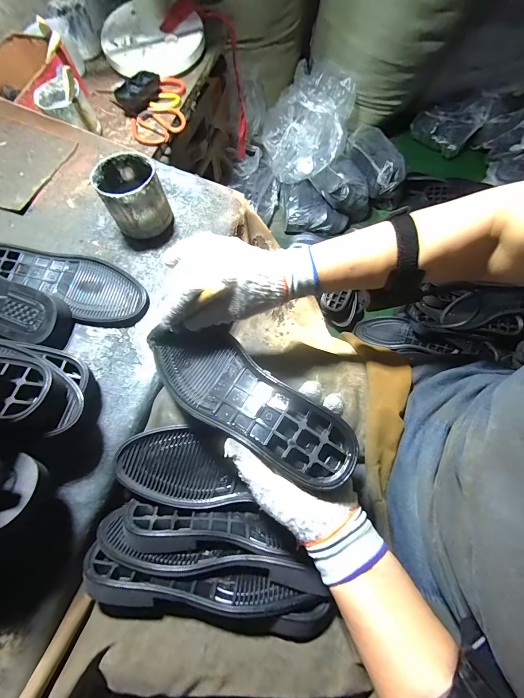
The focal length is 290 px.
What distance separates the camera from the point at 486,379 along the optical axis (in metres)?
0.364

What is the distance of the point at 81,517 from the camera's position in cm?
33.6

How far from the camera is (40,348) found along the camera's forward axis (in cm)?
35.5

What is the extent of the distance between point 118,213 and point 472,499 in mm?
529

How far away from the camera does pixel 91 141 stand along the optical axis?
0.564m

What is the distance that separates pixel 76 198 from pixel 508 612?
2.382 feet

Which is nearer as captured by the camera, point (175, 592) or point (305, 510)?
point (305, 510)

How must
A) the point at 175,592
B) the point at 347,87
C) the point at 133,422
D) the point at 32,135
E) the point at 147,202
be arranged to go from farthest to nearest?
the point at 347,87 → the point at 32,135 → the point at 147,202 → the point at 133,422 → the point at 175,592

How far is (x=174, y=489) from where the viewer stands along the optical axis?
36.8 cm

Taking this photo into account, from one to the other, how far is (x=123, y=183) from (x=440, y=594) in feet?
2.192

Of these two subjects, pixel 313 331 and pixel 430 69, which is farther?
pixel 430 69

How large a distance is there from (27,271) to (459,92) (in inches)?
67.75

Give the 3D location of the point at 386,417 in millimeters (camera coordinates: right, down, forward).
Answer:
(159, 87, 368)

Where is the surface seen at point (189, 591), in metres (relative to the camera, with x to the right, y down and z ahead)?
(-0.075, 0.254, 0.303)

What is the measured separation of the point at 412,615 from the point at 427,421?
0.608ft

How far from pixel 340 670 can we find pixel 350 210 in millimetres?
1162

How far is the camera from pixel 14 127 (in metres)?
0.546

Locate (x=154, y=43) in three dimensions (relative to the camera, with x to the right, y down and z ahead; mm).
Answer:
(-255, -725, 686)

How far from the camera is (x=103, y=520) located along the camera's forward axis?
1.173ft

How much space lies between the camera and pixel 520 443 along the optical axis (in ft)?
0.623

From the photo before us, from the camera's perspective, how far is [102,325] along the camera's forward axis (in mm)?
423

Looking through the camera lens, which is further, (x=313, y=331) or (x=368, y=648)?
(x=313, y=331)

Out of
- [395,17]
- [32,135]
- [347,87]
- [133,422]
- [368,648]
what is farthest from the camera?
[347,87]
